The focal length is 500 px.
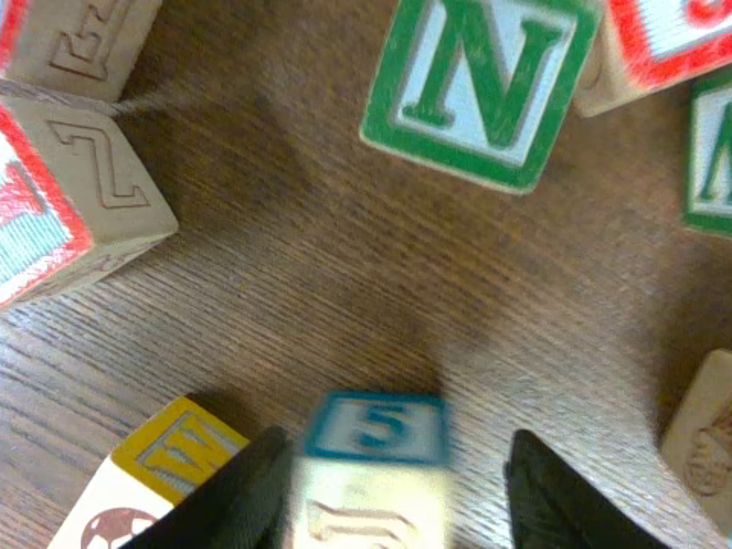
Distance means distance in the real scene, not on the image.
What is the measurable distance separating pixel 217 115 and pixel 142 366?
0.212ft

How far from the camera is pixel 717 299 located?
0.347ft

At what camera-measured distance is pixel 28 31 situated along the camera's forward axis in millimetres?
87

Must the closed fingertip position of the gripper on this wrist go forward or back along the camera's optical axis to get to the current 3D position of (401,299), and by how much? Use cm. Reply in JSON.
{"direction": "forward", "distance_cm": 2.1}

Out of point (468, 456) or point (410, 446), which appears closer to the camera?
point (410, 446)

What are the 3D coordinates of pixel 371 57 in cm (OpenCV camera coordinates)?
(0.1, -4.7, 10.7)

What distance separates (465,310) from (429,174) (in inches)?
1.26

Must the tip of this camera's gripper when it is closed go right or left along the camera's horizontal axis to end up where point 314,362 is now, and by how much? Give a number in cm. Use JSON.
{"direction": "left", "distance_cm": 1.8}

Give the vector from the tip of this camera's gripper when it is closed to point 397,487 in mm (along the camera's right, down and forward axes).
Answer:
(0, 3, -7)

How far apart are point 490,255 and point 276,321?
0.173 ft

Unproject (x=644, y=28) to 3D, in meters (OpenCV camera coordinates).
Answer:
(0.043, -0.038, 0.074)

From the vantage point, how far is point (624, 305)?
10.9 cm

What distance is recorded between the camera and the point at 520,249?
0.11 m

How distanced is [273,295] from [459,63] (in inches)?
2.66

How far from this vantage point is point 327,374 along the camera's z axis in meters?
0.12

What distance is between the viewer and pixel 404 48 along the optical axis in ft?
0.26

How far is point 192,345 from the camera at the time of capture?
0.408 feet

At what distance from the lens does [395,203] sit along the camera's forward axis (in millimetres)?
111

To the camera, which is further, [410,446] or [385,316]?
[385,316]

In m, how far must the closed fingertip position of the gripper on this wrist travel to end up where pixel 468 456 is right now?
0.03

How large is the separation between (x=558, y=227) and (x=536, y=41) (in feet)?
0.15

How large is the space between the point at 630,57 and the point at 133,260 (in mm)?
112

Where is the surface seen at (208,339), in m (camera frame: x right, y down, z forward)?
(-0.038, 0.016, 0.123)

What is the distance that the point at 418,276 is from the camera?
114mm

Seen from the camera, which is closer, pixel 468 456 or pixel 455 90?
pixel 455 90
